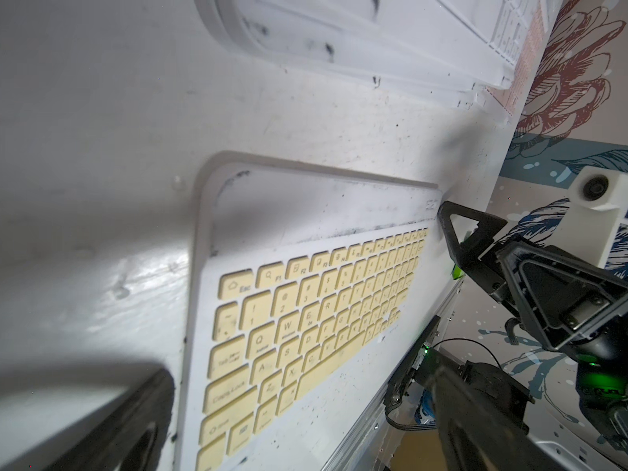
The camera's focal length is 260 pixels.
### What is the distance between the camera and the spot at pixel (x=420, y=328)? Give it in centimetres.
~46.1 cm

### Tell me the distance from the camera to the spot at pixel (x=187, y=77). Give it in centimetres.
~6.6 cm

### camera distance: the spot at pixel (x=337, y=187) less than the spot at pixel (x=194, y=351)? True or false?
false

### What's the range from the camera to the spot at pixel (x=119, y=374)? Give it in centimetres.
~8.0 cm

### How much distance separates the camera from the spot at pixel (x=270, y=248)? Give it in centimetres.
~10.7 cm

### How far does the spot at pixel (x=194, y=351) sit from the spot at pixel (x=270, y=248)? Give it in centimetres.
~4.5 cm

